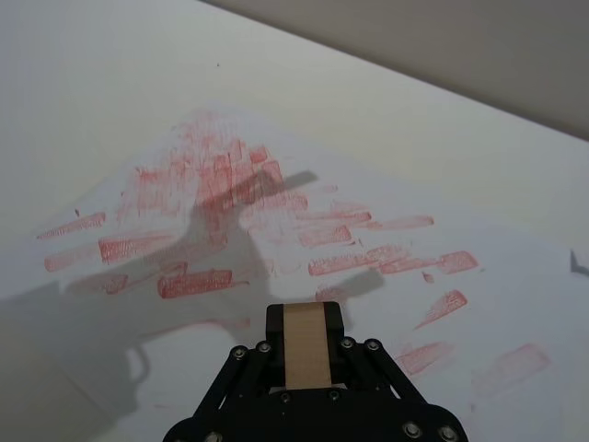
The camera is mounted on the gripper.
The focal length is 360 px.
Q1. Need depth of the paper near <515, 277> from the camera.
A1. 20.0 cm

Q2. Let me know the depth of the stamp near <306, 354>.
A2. 14.3 cm

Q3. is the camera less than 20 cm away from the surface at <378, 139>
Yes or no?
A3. No

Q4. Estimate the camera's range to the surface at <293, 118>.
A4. 29.1 cm

